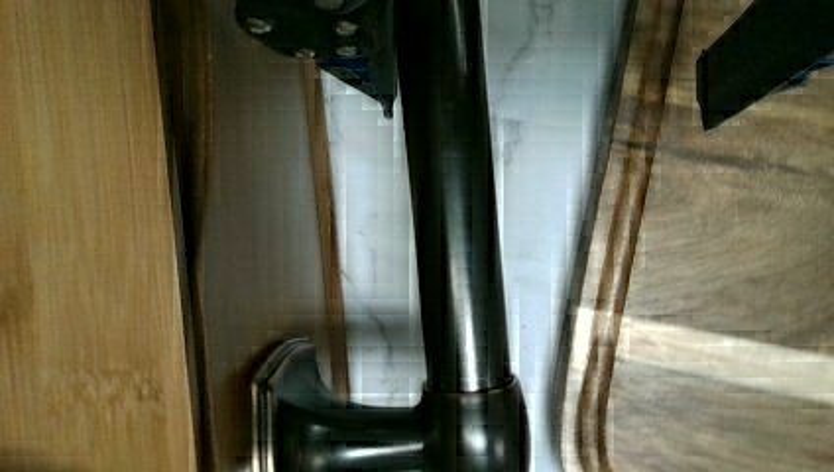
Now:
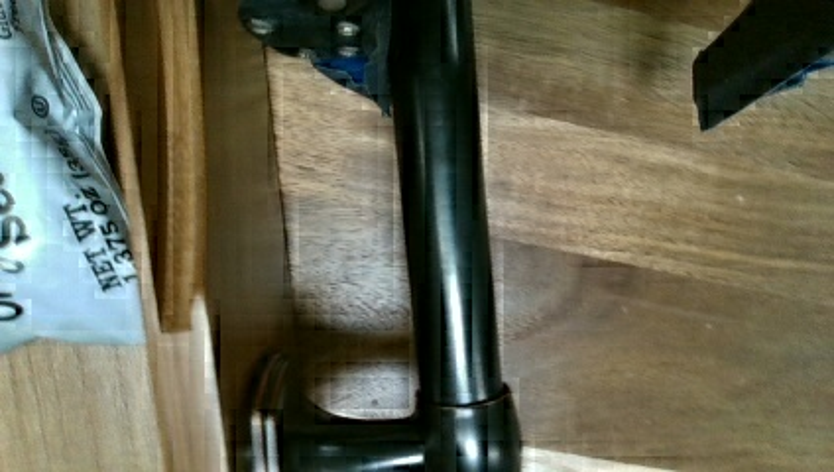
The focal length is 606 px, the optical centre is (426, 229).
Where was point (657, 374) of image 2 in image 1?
out of view
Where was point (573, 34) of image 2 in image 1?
out of view
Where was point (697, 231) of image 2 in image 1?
out of view
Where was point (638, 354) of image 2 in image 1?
out of view
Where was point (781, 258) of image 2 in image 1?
out of view
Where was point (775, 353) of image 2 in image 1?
out of view
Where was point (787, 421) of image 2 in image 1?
out of view
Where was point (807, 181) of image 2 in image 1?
out of view
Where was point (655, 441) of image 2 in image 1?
out of view
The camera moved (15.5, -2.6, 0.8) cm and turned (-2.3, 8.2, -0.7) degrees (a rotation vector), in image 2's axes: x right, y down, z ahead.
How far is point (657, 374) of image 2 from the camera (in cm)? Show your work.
Same point in image 1: out of view, so can't triangulate
Depth ≈ 22.5 cm
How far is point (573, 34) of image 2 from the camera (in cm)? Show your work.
Same point in image 1: out of view, so can't triangulate
Depth ≈ 21.4 cm
